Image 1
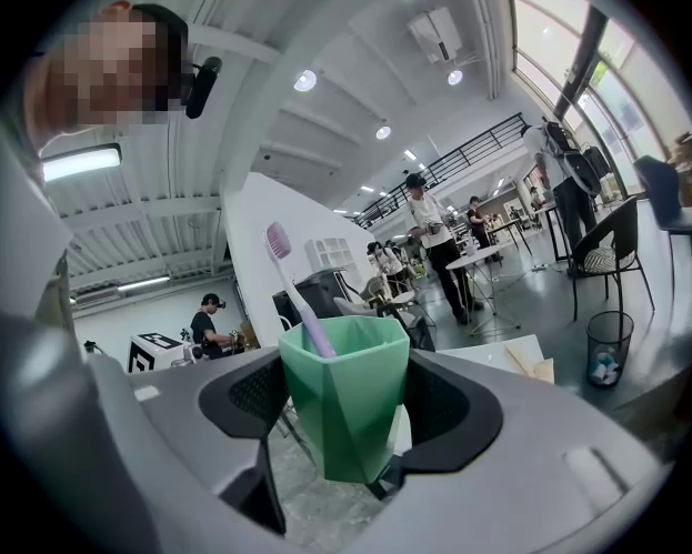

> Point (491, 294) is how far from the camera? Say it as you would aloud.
One hundred seventy-one centimetres
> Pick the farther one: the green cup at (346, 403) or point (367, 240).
Point (367, 240)
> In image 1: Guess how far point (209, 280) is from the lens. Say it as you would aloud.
Three hundred seventy-two centimetres
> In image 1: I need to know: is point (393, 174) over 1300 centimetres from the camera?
No
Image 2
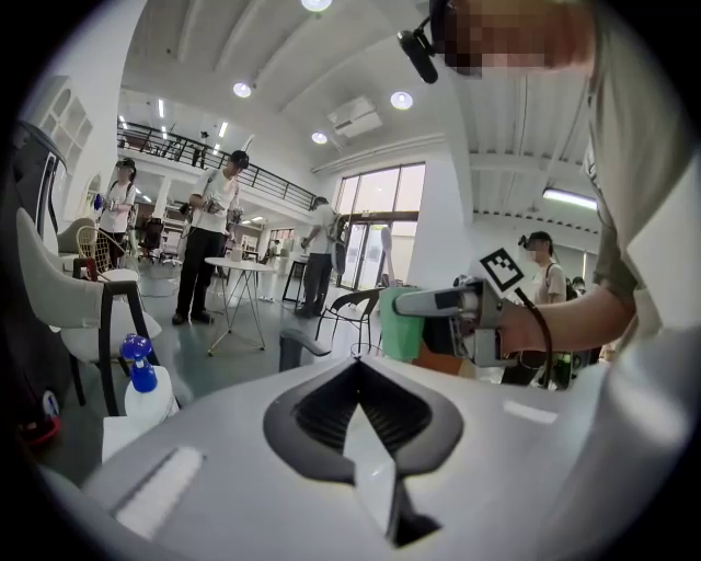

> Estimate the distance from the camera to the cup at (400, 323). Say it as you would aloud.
Twenty centimetres
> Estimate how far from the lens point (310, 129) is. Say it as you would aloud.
Four hundred forty-four centimetres
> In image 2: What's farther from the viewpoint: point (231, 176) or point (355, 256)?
Point (355, 256)
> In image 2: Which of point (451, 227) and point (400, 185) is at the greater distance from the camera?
Point (400, 185)
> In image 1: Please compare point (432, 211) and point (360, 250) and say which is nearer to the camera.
Point (432, 211)
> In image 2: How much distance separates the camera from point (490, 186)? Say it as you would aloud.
Two hundred one centimetres
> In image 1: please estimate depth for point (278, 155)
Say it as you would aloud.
Four hundred forty-one centimetres
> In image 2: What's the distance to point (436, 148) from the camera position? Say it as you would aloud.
Three hundred forty-eight centimetres
